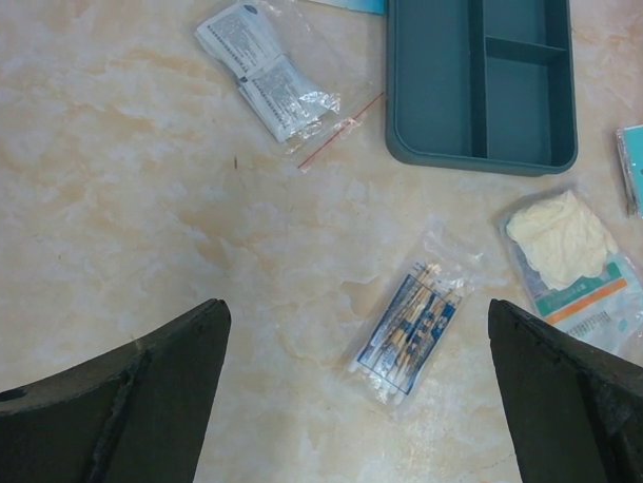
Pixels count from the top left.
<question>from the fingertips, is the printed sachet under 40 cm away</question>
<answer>Yes.</answer>
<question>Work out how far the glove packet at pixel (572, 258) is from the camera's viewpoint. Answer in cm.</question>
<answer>36.5 cm.</answer>
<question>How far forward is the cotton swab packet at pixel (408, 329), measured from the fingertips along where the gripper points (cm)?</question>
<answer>8.8 cm.</answer>
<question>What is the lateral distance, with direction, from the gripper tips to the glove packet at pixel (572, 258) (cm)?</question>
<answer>Right by 17.4 cm.</answer>
